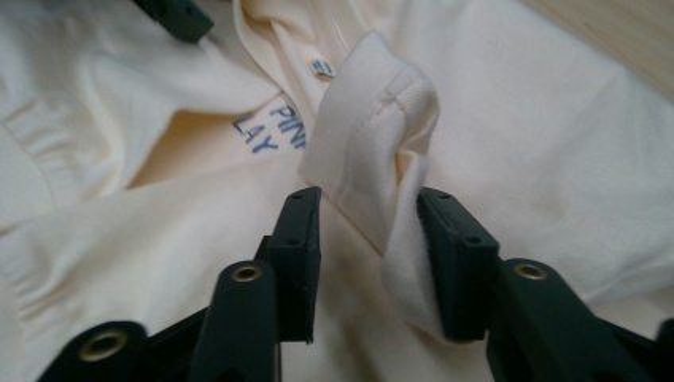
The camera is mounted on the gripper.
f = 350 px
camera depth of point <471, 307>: 73 millimetres
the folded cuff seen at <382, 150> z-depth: 92 millimetres
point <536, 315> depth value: 56 millimetres
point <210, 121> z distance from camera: 136 millimetres
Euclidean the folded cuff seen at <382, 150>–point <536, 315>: 52 millimetres
